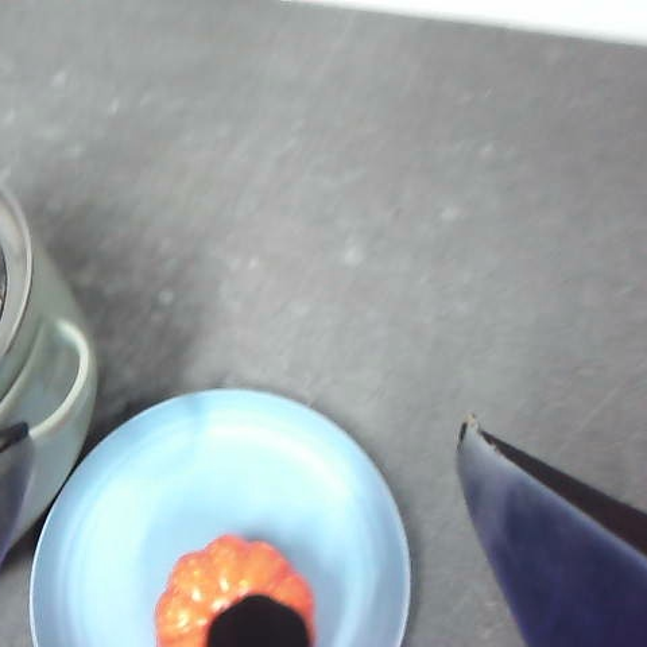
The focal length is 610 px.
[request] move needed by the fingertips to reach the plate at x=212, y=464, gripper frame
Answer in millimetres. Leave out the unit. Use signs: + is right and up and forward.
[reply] (-21, -146, 203)
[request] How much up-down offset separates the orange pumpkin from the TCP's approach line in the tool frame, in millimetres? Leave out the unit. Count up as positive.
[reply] -141
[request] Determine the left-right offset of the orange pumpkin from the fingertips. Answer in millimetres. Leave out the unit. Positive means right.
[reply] -6
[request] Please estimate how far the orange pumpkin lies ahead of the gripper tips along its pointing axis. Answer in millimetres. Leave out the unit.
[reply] 111
